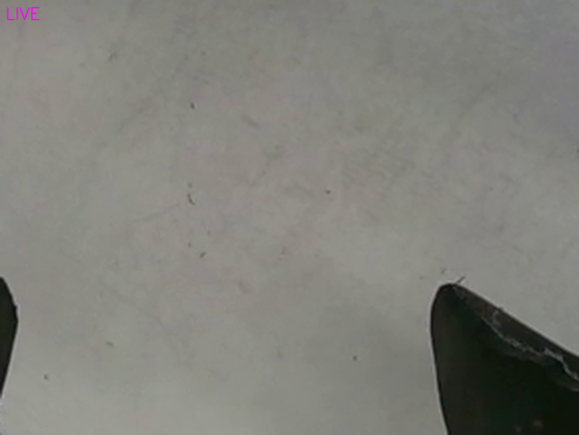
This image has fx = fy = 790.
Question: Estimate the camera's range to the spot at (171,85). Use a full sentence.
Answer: The z-distance from the camera to the spot at (171,85) is 45.0 cm.

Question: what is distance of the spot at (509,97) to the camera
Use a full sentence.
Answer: The estimated depth of the spot at (509,97) from the camera is 40.2 cm.

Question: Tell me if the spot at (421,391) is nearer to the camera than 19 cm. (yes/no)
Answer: No.

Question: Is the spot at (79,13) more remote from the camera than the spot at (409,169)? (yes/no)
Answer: Yes.

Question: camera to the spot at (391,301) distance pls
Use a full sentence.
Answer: The spot at (391,301) appears at a camera distance of 37.6 cm.

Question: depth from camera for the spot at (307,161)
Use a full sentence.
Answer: The image puts the spot at (307,161) at a depth of 41.3 cm.

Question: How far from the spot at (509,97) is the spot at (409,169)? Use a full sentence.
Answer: Taking depth into account, the spot at (409,169) and the spot at (509,97) are 6.3 cm apart.

